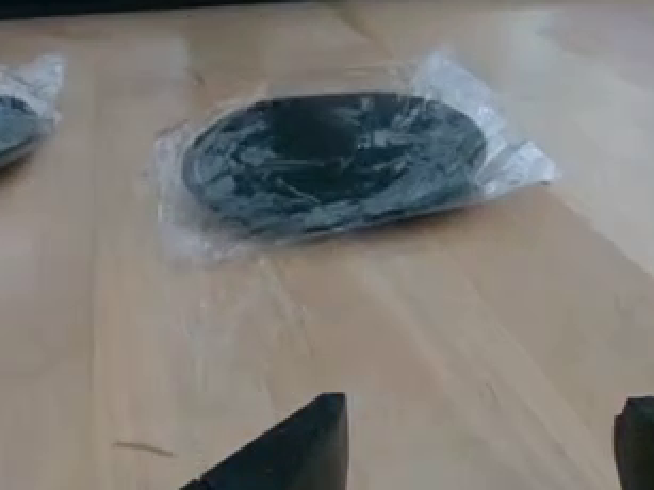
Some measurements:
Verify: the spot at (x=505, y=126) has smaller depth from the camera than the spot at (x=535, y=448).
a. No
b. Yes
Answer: a
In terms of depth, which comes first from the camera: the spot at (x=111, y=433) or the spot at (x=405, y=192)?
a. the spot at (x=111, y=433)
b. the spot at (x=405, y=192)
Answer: a
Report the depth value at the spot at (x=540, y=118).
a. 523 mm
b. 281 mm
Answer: b
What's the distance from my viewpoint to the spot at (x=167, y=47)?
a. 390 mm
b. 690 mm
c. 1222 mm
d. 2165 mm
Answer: a
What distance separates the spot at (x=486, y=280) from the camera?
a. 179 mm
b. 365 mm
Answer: a
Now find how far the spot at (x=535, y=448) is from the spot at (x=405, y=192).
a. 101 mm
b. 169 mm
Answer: a
